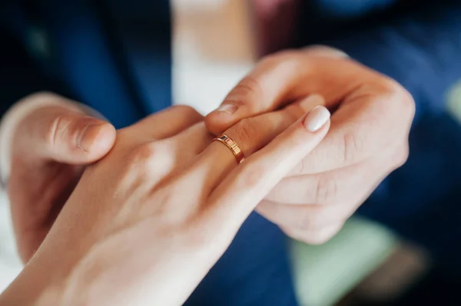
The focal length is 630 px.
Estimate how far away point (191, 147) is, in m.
0.354
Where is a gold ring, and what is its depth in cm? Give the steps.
Position in the image: (232, 147)
Opposite edges: (220, 136), (243, 159)
Size in the image = sqrt((243 - 220)**2 + (159 - 136)**2) = 33 px
Real size ~ 1.8 cm
Distance from the camera = focal length * real size / size in the image = 630 * 1.8 / 33 = 34.4 cm
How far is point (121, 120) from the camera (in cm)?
50.0
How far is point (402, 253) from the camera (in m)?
0.496
